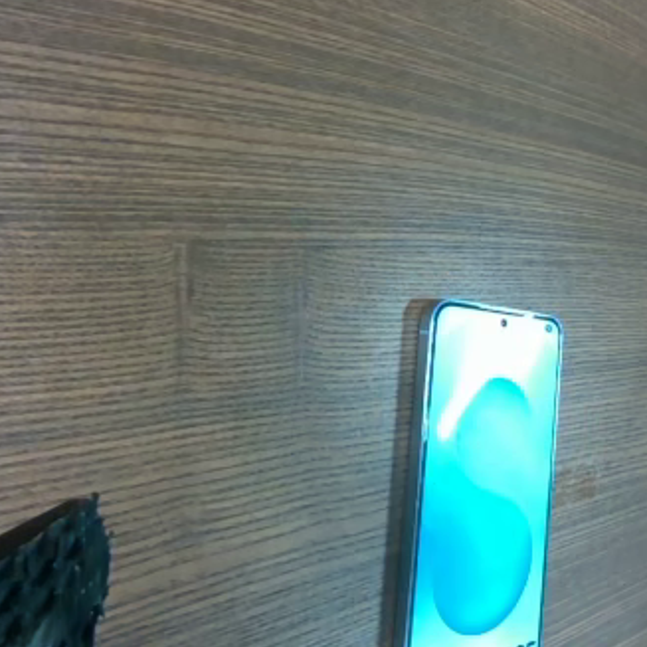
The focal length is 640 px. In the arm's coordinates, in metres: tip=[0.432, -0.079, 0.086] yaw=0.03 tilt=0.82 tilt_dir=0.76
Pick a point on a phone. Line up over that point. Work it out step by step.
Phone: pixel (489, 357)
Going straight down, the gripper lands at: (182, 449)
Gap right in the picture ≈ 0.110 m
Gap up in the picture ≈ 0.025 m
Picture right, in the arm's axes = (cos(yaw), sin(yaw)) = (cos(0.03), sin(0.03)) = (1.000, 0.030)
Picture up, in the arm's axes = (-sin(yaw), cos(yaw)) = (-0.030, 1.000)
Move = gap right × picture right + gap up × picture up = 0.110 × (1.000, 0.030) + 0.025 × (-0.030, 1.000) = (0.109, 0.028) m
Goal = tip + move = (0.432, -0.079) + (0.109, 0.028) = (0.541, -0.051) m
Distance to move = √(0.109² + 0.028²) = 0.113 m
Already lined up (within 0.02 m)? 0.113 ≥ 0.02, so no
